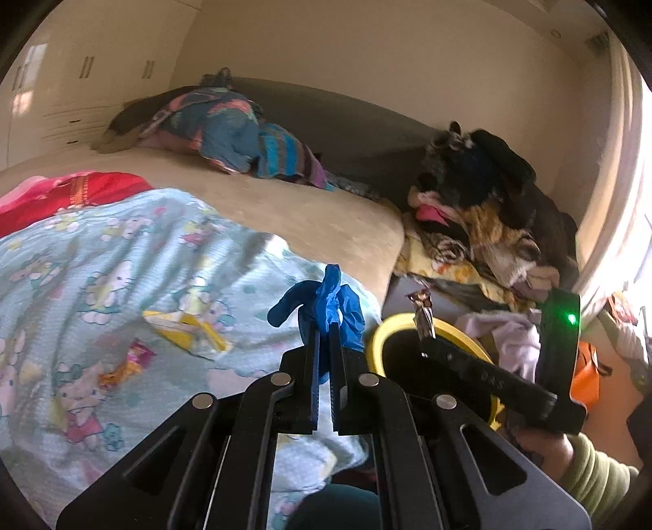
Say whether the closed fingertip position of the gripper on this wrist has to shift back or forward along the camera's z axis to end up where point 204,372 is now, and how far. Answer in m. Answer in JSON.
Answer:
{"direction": "forward", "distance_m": 0.082}

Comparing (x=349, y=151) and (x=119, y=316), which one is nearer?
(x=119, y=316)

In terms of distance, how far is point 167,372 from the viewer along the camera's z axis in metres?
0.201

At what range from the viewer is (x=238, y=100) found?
0.925 meters

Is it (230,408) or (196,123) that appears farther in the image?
(196,123)

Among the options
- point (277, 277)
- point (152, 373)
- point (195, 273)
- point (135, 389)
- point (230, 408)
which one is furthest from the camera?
point (277, 277)

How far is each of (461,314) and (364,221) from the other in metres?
0.627

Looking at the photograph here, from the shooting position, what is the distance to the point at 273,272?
0.414 metres

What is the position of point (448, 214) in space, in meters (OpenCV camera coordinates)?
(0.553, -0.239, 1.002)

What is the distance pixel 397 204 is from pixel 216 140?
1134mm

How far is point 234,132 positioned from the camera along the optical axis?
892mm

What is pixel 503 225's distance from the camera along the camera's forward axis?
2.775ft

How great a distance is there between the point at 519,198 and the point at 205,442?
1083 millimetres

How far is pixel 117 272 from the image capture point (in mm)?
276

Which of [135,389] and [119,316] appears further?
[119,316]

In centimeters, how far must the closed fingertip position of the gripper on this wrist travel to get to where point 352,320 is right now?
1.7

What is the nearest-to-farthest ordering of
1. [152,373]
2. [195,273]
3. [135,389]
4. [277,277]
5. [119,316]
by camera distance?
[135,389]
[152,373]
[119,316]
[195,273]
[277,277]

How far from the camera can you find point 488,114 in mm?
1282

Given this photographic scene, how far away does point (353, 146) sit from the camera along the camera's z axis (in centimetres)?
148.8

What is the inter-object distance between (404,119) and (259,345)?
5.597 ft

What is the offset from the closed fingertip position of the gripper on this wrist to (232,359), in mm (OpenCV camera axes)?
(-104, 68, 126)

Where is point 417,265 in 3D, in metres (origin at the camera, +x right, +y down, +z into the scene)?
(0.406, -0.014, 1.035)

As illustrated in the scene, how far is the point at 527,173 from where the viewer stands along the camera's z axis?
2.344 ft

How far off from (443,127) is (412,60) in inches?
23.33

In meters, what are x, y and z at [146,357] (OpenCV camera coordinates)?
(-0.176, 0.089, 0.191)

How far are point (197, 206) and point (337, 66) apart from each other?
173.8 cm

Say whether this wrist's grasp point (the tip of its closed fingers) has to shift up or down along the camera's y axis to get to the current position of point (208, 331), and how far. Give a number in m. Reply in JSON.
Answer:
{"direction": "down", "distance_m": 0.029}
